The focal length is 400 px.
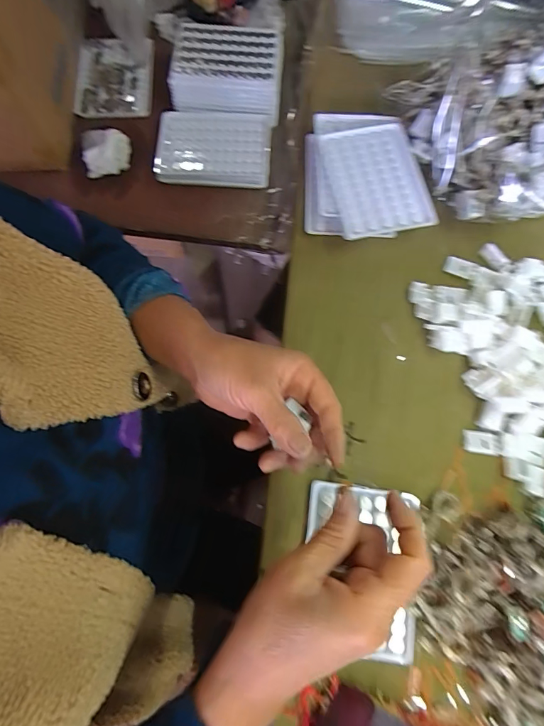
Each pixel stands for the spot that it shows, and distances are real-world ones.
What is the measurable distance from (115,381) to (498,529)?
1.108 ft

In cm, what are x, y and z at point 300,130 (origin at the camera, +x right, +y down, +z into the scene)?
(3.5, -28.5, 49.2)

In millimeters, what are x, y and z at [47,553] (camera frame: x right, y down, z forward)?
(-135, 114, 241)

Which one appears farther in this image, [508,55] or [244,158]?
[244,158]

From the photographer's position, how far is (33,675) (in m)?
0.220

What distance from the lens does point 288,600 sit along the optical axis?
0.694 feet

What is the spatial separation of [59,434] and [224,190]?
1.135ft

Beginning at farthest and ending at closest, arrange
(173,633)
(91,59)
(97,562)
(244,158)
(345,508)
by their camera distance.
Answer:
(91,59) → (244,158) → (173,633) → (97,562) → (345,508)

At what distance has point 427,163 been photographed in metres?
0.445

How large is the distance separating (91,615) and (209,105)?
529mm

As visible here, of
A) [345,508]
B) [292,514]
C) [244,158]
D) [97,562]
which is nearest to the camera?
[345,508]

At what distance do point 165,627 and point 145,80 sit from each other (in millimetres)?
650

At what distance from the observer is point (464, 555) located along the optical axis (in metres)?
0.337

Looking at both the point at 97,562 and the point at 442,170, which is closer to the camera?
the point at 97,562

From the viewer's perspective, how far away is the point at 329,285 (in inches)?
16.04

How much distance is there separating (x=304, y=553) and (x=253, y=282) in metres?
1.092

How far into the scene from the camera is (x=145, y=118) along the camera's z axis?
0.509 metres

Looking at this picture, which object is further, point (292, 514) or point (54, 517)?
point (292, 514)

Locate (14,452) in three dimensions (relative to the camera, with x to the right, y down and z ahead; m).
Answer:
(-0.158, 0.055, 0.246)

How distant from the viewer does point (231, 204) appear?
48.8 cm

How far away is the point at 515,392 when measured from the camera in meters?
0.363

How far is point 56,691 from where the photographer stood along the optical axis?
0.224 meters

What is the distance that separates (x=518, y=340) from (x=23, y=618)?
433 mm
